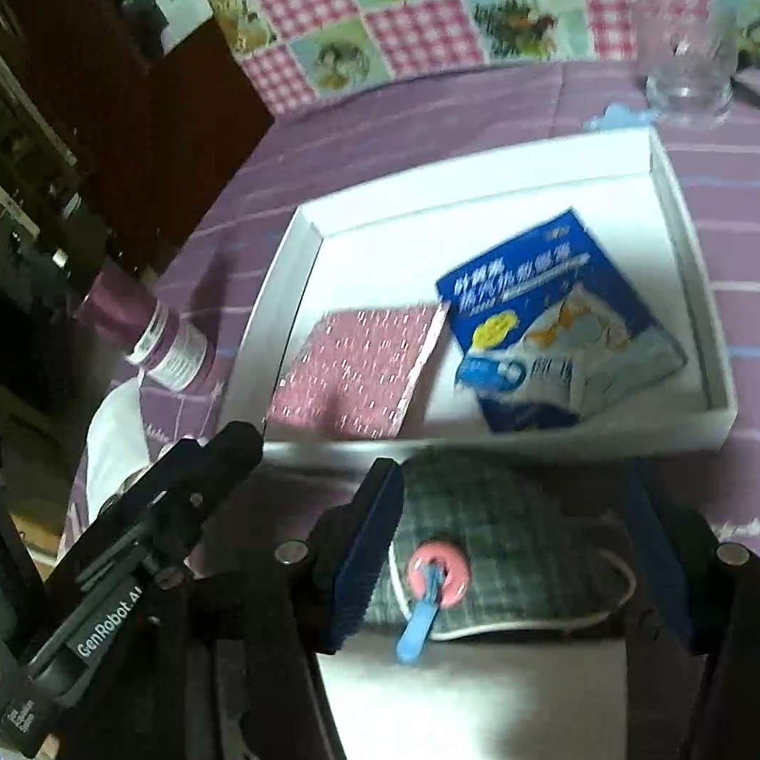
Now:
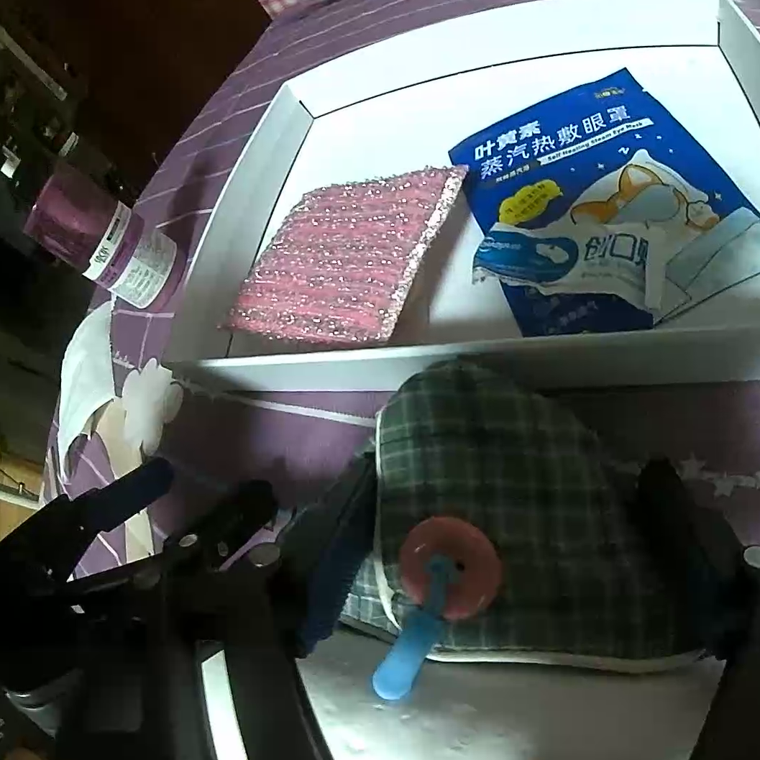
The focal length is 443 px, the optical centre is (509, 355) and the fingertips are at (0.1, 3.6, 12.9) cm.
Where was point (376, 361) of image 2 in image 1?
[389, 449]
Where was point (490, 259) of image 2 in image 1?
[466, 376]
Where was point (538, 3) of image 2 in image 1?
[506, 150]
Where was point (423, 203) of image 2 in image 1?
[418, 332]
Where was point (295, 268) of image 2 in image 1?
[324, 377]
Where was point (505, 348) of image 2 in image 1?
[478, 440]
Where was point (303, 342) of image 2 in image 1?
[332, 434]
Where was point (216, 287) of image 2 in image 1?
[256, 385]
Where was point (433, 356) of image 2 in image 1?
[429, 446]
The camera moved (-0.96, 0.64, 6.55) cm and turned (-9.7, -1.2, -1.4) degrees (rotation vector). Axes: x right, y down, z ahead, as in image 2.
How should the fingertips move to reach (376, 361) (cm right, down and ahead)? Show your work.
Match in image 1: (389, 449)
Lens distortion: small
Corrected for the turn = (389, 449) rotated by (9.7, 1.2, 1.4) degrees = (400, 370)
Parallax in x = 400 − 376 = 24 px
Pixels from centre = 400 − 509 = -109 px
Depth = (focal length × move right − pixels from centre × move ahead) ÷ parallax = (443 × (-0.96) − (-109) × 6.55) ÷ 24 = (-425.28 − (-713.95)) ÷ 24 = 288.67 ÷ 24 = 12.0 cm
Right of the camera = (x − centre x) × depth ÷ focal length = (376 − 509) × 12.0 ÷ 443 = -3.6 cm
Down from the camera = (y − centre y) × depth ÷ focal length = (361 − 355) × 12.0 ÷ 443 = 0.2 cm
Offset = (right, down, depth) − fingertips = (-3.6, 0.2, 12.0) − (0.1, 3.6, 12.9) = (-3.7, -3.4, -0.9) cm
Is that point where the fingertips would close? no
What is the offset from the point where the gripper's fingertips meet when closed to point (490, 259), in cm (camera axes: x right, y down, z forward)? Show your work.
Match in image 1: (466, 376)
Lens distortion: small
Corrected for the turn = (466, 376) rotated by (9.7, 1.2, 1.4) degrees = (476, 300)
Parallax in y = 300 − 259 = 41 px
Pixels from centre = 300 − 355 = -55 px
Depth = (focal length × move down − pixels from centre × move ahead) ÷ parallax = (443 × 0.64 − (-55) × 6.55) ÷ 41 = (283.52 − (-360.25)) ÷ 41 = 643.77 ÷ 41 = 15.7 cm
Right of the camera = (x − centre x) × depth ÷ focal length = (490 − 509) × 15.7 ÷ 443 = -0.7 cm
Down from the camera = (y − centre y) × depth ÷ focal length = (259 − 355) × 15.7 ÷ 443 = -3.4 cm
Offset = (right, down, depth) − fingertips = (-0.7, -3.4, 15.7) − (0.1, 3.6, 12.9) = (-0.8, -7.0, 2.8) cm
Is that point where the fingertips would close? no
